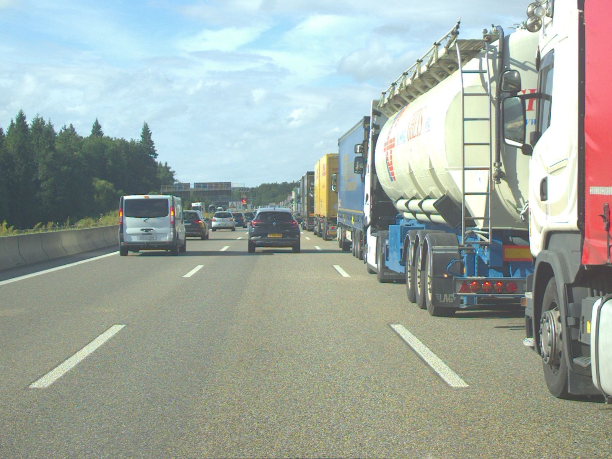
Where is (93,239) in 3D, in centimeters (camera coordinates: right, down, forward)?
(-760, 36, 4689)

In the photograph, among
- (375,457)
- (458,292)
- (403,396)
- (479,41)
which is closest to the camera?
(375,457)

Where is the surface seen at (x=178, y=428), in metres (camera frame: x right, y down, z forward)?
(-0.88, 1.37, 9.08)

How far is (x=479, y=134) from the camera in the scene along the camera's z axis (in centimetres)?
1626

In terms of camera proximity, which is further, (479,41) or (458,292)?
(458,292)

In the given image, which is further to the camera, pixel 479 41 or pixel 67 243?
pixel 67 243

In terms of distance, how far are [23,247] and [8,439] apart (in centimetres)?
2678

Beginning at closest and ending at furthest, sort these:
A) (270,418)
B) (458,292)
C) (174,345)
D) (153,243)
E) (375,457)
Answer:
(375,457)
(270,418)
(174,345)
(458,292)
(153,243)

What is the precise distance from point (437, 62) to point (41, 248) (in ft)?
64.6

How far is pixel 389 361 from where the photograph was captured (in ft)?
42.4

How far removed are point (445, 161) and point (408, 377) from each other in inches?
268

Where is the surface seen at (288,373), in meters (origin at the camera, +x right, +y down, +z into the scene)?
(-0.17, 1.32, 12.17)

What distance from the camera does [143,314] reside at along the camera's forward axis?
18.7 metres

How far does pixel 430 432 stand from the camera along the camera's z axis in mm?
8927

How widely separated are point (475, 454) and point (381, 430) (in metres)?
0.95

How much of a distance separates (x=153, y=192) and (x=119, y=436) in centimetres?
3268

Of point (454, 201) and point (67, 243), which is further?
point (67, 243)

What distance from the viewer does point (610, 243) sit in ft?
27.9

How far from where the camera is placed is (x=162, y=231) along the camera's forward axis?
41.0 metres

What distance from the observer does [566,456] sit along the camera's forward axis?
318 inches

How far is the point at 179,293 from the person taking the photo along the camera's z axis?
2343 centimetres

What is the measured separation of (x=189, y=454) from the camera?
27.0 feet

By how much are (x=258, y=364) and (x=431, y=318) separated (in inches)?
230
